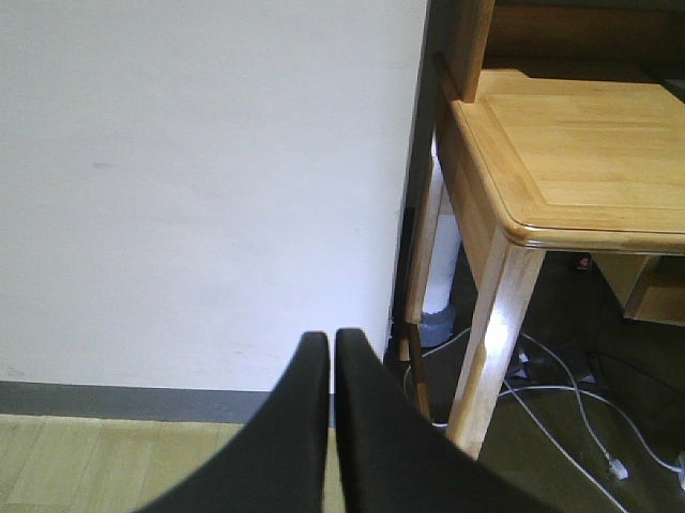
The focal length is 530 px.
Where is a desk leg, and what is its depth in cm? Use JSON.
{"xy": [512, 266], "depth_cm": 53.0}
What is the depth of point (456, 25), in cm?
75.6
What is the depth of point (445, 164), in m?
0.789
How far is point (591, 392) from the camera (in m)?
1.271
